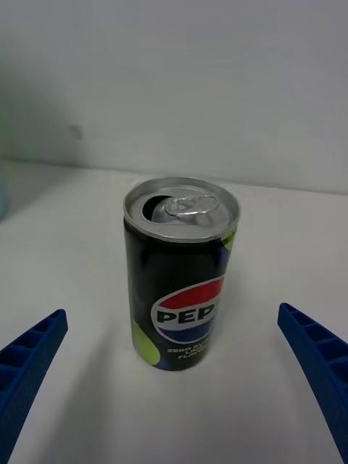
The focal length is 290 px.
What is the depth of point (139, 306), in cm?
14.4
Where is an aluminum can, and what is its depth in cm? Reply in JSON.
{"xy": [180, 271], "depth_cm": 11.9}
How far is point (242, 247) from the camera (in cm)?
26.8
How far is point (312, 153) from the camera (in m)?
0.336
